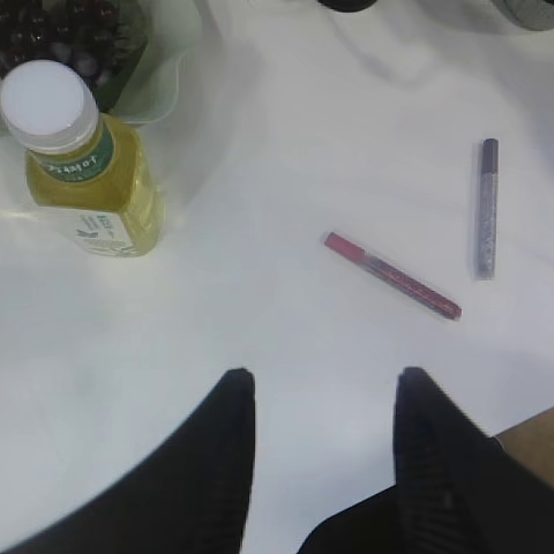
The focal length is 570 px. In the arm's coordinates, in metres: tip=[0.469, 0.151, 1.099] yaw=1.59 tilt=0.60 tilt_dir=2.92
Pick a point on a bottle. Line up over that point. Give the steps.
Bottle: at (90, 184)
Going straight down, the gripper lands at: (251, 385)
Gap right in the picture ~ -0.100 m
Gap up in the picture ~ 0.112 m
Picture right, in the arm's axes = (cos(yaw), sin(yaw)) = (cos(1.59), sin(1.59)) = (-0.019, 1.000)
Picture up, in the arm's axes = (-sin(yaw), cos(yaw)) = (-1.000, -0.019)
Move = gap right * picture right + gap up * picture up = -0.100 * (-0.019, 1.000) + 0.112 * (-1.000, -0.019) = (-0.110, -0.102) m
New position = tip + move = (0.469, 0.151) + (-0.110, -0.102) = (0.359, 0.049) m
Length of the move = sqrt((-0.110)**2 + (-0.102)**2) = 0.150 m
Lined up before moving (within 0.02 m)? 0.150 >= 0.02, so no
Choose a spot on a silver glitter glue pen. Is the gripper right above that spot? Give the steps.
Silver glitter glue pen: at (488, 181)
Going straight down, the gripper lands at: (251, 385)
Gap right in the picture ~ 0.207 m
Gap up in the picture ~ 0.181 m
Picture right, in the arm's axes = (cos(yaw), sin(yaw)) = (cos(1.59), sin(1.59)) = (-0.019, 1.000)
Picture up, in the arm's axes = (-sin(yaw), cos(yaw)) = (-1.000, -0.019)
Move = gap right * picture right + gap up * picture up = 0.207 * (-0.019, 1.000) + 0.181 * (-1.000, -0.019) = (-0.185, 0.204) m
New position = tip + move = (0.469, 0.151) + (-0.185, 0.204) = (0.284, 0.355) m
Length of the move = sqrt((-0.185)**2 + 0.204**2) = 0.275 m
Lined up (within 0.02 m)? 0.275 >= 0.02, so no
